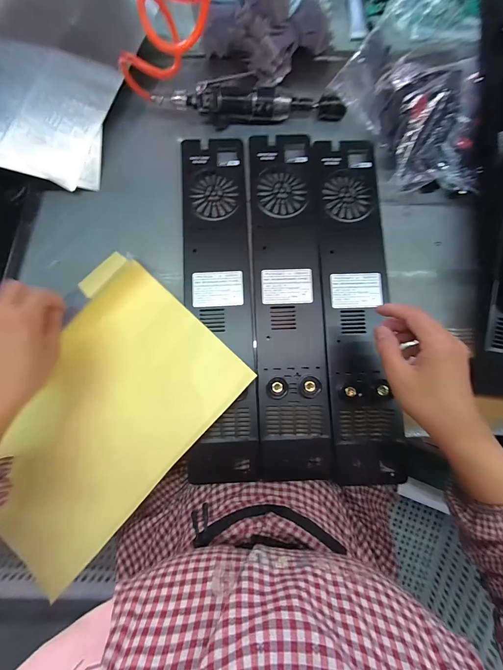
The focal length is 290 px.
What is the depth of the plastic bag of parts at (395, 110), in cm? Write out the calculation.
Endpoints: (376, 28), (473, 192)
True size ≈ 27.8 cm
Apparent size = √((473 − 376)² + (192 − 28)²) = 191 px
Distance = focal length × true size ÷ apparent size = 290 × 27.8 ÷ 191 = 42.2 cm
